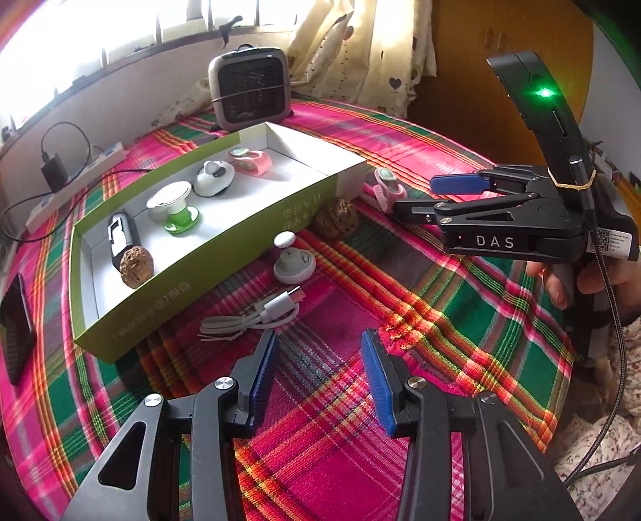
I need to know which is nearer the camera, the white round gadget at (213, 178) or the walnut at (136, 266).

the walnut

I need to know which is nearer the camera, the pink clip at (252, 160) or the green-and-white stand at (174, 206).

the green-and-white stand

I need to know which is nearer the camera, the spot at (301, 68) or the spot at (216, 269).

the spot at (216, 269)

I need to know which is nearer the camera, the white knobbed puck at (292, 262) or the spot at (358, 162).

the white knobbed puck at (292, 262)

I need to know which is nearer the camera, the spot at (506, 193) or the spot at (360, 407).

the spot at (360, 407)

